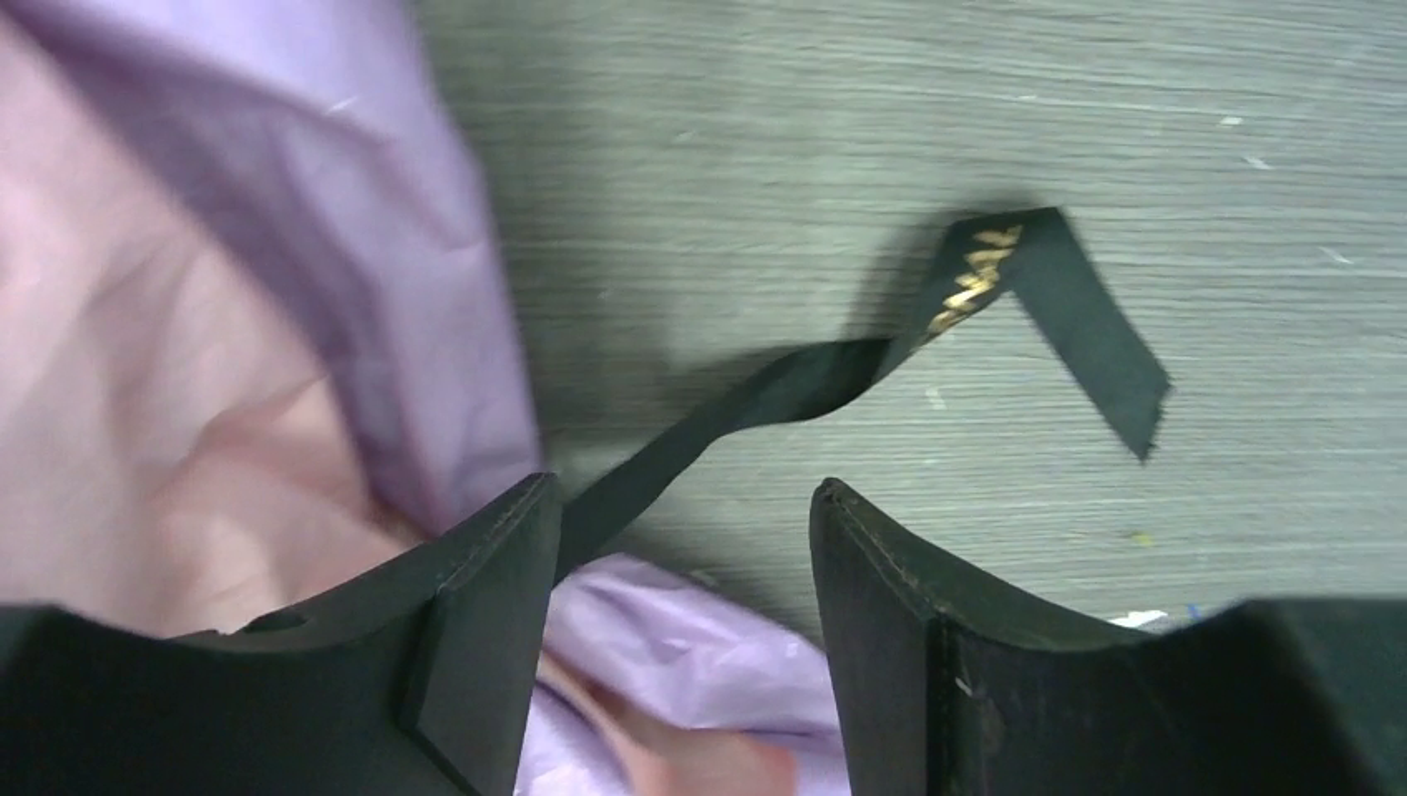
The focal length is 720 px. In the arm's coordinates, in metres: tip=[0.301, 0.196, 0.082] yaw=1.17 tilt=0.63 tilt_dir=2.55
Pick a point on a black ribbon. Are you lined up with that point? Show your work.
Black ribbon: pixel (1009, 249)
Spot straight below the gripper: (651, 407)
Gap right in the picture ≈ 0.100 m
Gap up in the picture ≈ 0.047 m
Picture right, in the arm's axes = (cos(yaw), sin(yaw)) = (cos(1.17), sin(1.17)) = (0.390, 0.921)
Picture up, in the arm's axes = (-sin(yaw), cos(yaw)) = (-0.921, 0.390)
Move = gap right × picture right + gap up × picture up = 0.100 × (0.390, 0.921) + 0.047 × (-0.921, 0.390) = (-0.004, 0.110) m
New position = tip + move = (0.301, 0.196) + (-0.004, 0.110) = (0.297, 0.306) m
Distance to move = √((-0.004)² + 0.110²) = 0.110 m
Lined up (within 0.02 m)? 0.110 ≥ 0.02, so no
